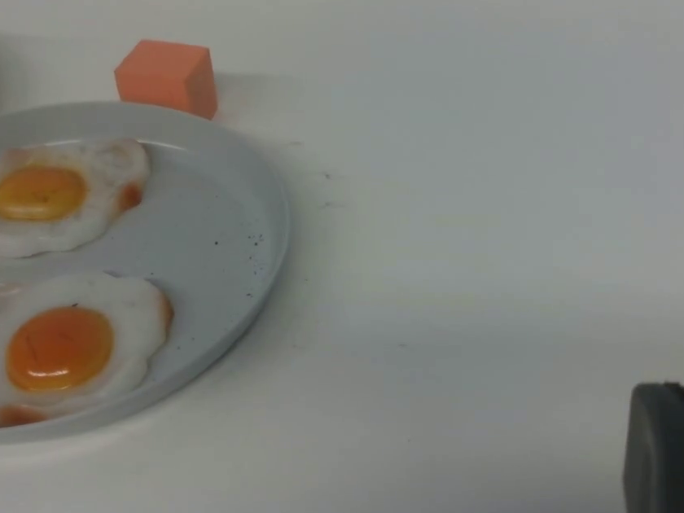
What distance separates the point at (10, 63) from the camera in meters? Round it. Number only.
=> 0.44
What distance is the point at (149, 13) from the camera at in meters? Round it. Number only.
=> 0.49
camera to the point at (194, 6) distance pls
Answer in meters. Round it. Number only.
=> 0.49
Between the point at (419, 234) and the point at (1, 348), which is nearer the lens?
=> point at (1, 348)
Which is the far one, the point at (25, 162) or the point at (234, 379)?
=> point at (25, 162)
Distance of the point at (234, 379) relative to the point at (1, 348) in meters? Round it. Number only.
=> 0.08
